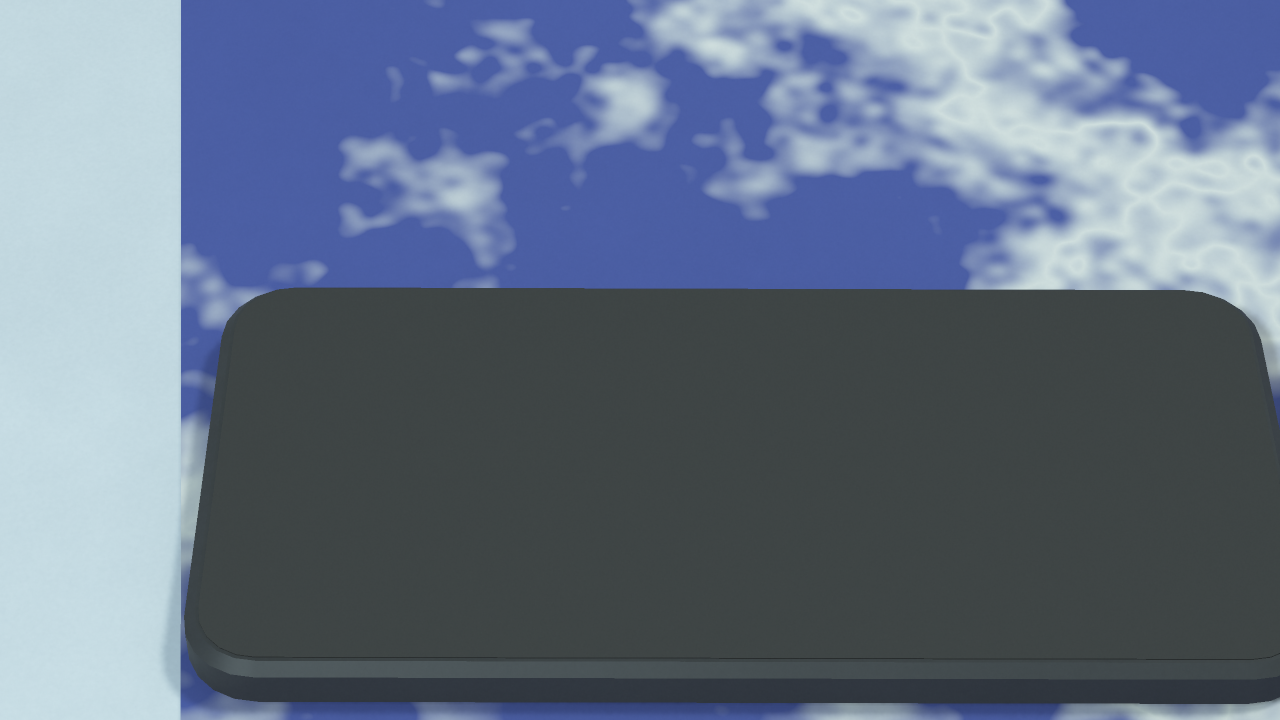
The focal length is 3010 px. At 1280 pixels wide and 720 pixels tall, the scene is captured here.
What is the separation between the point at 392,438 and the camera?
0.409 metres

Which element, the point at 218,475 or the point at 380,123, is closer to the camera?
the point at 218,475

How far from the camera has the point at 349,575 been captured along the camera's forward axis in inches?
15.44

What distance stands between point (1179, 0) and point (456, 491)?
161mm

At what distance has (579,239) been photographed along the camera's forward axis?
44.9cm

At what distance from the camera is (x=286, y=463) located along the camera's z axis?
406 mm

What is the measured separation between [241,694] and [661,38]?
14.6 cm

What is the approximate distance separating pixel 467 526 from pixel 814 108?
0.107 metres

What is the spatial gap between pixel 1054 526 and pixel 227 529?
0.359ft

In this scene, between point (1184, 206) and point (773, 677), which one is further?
point (1184, 206)

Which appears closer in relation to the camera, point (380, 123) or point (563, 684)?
point (563, 684)

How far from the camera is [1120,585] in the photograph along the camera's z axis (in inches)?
15.43

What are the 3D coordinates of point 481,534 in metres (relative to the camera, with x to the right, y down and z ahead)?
(-0.021, 0.023, 0.397)

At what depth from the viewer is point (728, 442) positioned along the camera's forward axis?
1.342 feet

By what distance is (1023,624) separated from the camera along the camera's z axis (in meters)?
0.387

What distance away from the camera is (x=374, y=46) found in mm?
480

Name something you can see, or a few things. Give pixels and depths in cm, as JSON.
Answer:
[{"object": "phone", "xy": [739, 498], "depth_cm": 40.2}]

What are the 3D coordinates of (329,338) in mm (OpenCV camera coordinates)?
(-44, -3, 423)
